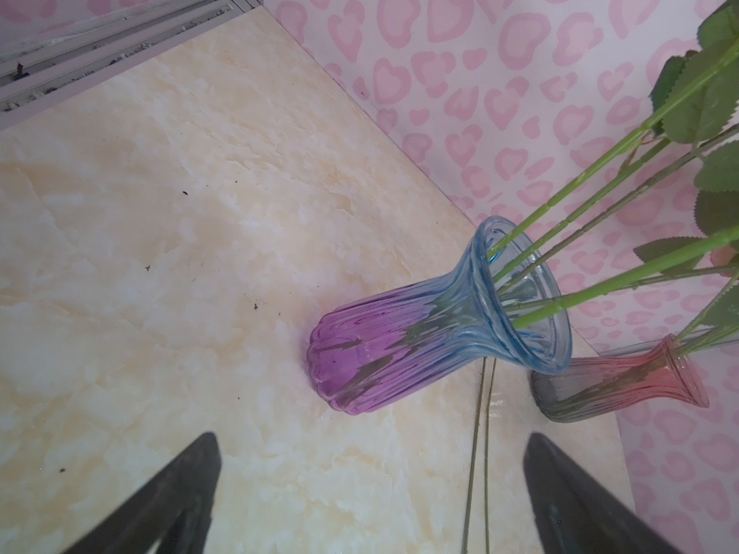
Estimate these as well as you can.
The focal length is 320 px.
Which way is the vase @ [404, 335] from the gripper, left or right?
That's right.
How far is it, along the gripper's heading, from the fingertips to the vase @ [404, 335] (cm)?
About 13.6 centimetres, forward only.
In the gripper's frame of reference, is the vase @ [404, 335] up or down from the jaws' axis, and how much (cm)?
It's 6.5 centimetres down.
